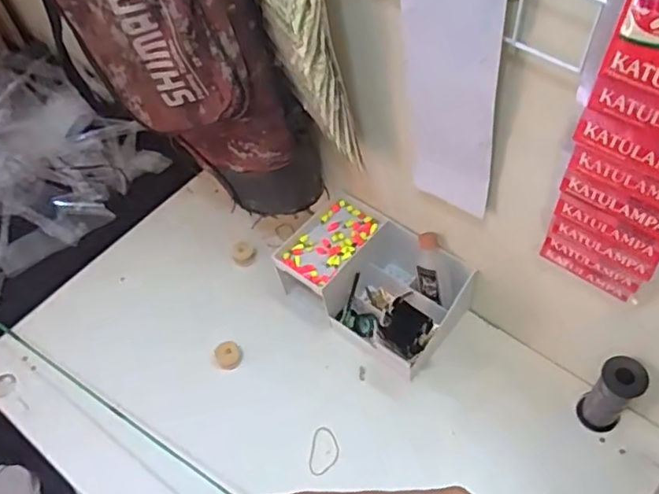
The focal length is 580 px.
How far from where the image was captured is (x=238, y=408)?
81.4 cm

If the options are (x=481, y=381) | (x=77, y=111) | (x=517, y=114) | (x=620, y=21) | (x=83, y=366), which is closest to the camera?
(x=620, y=21)

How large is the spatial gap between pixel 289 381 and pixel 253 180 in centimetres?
27.3

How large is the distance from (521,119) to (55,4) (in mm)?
442

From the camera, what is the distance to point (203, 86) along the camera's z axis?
0.635 meters

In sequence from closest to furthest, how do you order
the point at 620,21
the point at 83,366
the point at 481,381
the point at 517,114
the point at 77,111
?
the point at 620,21 → the point at 517,114 → the point at 481,381 → the point at 83,366 → the point at 77,111

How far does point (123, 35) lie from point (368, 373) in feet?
1.558

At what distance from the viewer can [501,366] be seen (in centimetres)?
75.1

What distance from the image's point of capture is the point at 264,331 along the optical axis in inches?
33.31

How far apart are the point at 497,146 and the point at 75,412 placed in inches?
26.21

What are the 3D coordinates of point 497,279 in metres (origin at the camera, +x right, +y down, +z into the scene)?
(0.217, 0.042, 0.736)

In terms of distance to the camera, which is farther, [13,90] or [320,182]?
[13,90]

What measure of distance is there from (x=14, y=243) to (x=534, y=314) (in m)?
0.770

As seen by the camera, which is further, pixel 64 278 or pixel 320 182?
pixel 64 278

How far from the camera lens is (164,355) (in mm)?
887

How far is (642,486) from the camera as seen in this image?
636 mm

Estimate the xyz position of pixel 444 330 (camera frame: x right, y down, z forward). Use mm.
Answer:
(156, 114, 778)

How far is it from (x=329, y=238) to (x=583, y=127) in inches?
16.46

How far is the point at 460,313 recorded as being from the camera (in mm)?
788

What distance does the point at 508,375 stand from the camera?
74.3 centimetres

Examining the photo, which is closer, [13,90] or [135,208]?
[135,208]

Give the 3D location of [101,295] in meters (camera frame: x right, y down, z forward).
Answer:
(-0.337, 0.074, 0.899)

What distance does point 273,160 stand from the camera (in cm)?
71.3
